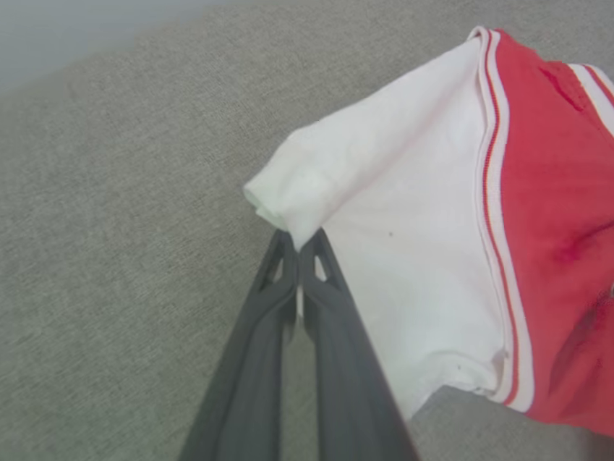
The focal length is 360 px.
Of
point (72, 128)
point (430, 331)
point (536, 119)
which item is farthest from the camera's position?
point (72, 128)

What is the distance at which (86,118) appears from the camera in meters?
0.20

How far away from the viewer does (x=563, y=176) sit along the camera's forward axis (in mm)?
171

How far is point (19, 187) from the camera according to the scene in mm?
186

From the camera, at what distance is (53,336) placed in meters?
0.16

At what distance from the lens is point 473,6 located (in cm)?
24.3

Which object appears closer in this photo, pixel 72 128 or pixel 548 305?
pixel 548 305

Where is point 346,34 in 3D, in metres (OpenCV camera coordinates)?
(0.026, -0.131, 0.228)

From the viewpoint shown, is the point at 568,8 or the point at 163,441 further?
the point at 568,8

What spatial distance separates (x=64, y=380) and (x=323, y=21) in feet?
0.82

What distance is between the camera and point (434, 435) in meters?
0.16

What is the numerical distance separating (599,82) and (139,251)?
0.26 meters

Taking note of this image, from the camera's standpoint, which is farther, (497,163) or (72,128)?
(72,128)

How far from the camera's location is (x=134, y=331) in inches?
6.45

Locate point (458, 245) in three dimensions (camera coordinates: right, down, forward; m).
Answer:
(0.067, 0.007, 0.156)

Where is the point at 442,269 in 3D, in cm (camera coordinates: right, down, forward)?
(5.8, 1.7, 15.2)

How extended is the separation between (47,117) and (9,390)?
14.4 cm

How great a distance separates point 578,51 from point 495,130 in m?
0.15

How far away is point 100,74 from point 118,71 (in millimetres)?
11

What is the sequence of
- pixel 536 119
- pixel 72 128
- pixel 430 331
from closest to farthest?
pixel 430 331 < pixel 536 119 < pixel 72 128

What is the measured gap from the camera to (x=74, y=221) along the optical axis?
0.589ft

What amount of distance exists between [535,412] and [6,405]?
0.746 ft

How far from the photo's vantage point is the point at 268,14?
234 millimetres
